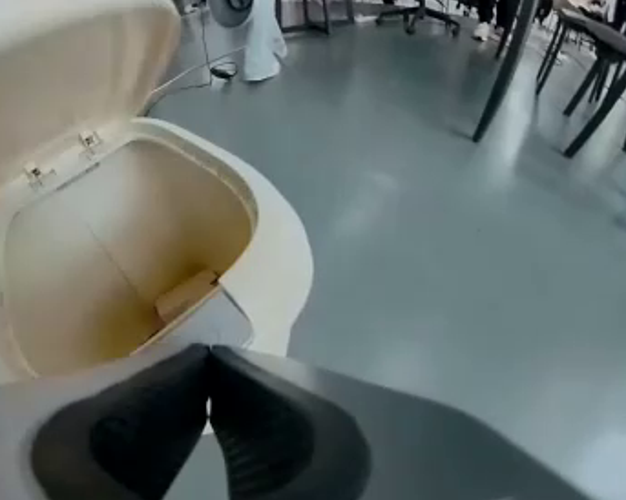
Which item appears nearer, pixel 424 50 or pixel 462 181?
pixel 462 181

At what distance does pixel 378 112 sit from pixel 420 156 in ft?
0.95

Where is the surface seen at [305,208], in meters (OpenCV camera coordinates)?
(-0.016, -0.104, 0.716)

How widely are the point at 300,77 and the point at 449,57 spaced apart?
955 millimetres

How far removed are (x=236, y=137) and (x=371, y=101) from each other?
57.3 centimetres

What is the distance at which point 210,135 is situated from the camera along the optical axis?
91.9cm

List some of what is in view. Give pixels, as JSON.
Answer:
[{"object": "trash bin", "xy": [281, 247]}]

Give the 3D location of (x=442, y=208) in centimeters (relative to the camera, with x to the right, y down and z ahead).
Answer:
(33.6, -9.7, 72.8)

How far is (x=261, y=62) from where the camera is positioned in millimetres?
1144

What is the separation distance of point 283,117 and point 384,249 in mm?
651

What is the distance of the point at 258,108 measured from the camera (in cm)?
103.9

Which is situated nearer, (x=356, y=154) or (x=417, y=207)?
(x=417, y=207)

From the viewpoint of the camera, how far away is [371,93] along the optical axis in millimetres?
1106

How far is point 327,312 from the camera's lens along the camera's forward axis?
0.56 m

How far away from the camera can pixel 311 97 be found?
1087 millimetres

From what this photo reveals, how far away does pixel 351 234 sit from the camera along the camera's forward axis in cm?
67.4

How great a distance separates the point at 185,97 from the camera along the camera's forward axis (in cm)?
114.9

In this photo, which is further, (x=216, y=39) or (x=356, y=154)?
(x=216, y=39)
